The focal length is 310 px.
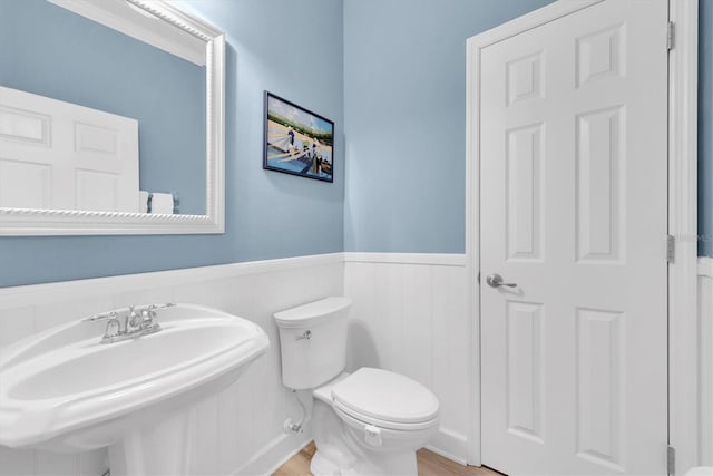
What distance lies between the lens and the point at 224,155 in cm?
127

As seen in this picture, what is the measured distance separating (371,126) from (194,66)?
983 mm

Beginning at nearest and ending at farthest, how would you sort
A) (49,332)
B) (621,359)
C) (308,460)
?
(49,332)
(621,359)
(308,460)

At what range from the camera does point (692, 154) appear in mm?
1042

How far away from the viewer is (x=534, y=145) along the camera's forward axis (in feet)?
4.50

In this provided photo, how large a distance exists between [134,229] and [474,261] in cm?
141

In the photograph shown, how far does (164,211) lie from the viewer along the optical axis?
1.10m

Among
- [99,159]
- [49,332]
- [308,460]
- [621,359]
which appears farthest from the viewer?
[308,460]

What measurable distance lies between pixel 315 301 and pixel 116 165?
3.52 feet

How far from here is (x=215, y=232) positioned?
4.08 ft

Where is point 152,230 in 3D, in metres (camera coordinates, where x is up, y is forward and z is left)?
(0.03, 1.06, 0.71)

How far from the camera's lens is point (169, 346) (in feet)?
3.15

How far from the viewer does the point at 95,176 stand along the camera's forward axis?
943 millimetres

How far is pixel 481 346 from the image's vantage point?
151cm

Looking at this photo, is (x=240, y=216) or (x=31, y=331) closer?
(x=31, y=331)

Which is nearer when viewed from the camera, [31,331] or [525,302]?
[31,331]

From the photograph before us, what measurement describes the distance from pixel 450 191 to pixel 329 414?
4.08 ft

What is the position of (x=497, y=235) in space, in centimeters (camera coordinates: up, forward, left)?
(1, 147, -67)

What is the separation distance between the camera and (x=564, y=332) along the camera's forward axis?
1.31 metres

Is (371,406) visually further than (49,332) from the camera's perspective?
Yes

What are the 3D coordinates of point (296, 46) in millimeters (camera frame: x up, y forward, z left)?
(1013, 1623, 315)

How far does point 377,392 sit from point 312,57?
1752 millimetres

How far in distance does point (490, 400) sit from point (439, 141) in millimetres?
1324
